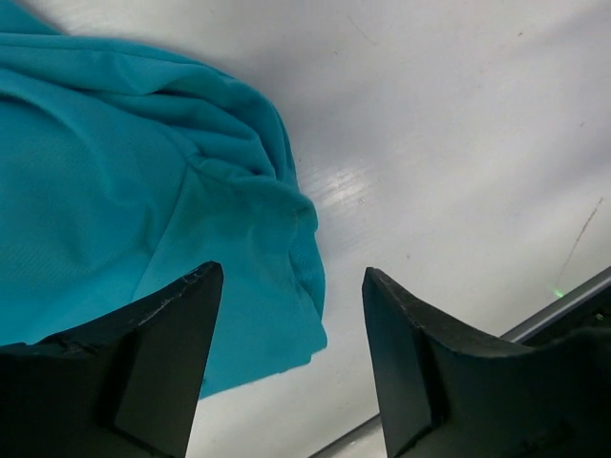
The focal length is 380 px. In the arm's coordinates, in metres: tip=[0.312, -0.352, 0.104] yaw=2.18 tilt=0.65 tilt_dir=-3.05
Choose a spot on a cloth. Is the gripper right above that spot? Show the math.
Cloth: pixel (147, 166)
Spot straight below the gripper: (261, 236)
Offset right in the picture ≈ -0.049 m
Offset up in the picture ≈ 0.040 m
Picture right, in the arm's axes = (cos(yaw), sin(yaw)) = (cos(2.18), sin(2.18)) = (-0.572, 0.820)
Picture up, in the arm's axes = (-sin(yaw), cos(yaw)) = (-0.820, -0.572)
Move = offset right · picture right + offset up · picture up = -0.049 · (-0.572, 0.820) + 0.040 · (-0.820, -0.572) = (-0.005, -0.063) m
Goal = tip + move = (0.312, -0.352) + (-0.005, -0.063) = (0.307, -0.415) m
Length of the move = √((-0.005)² + (-0.063)²) = 0.063 m
Lined up (within 0.02 m)? 0.063 ≥ 0.02, so no
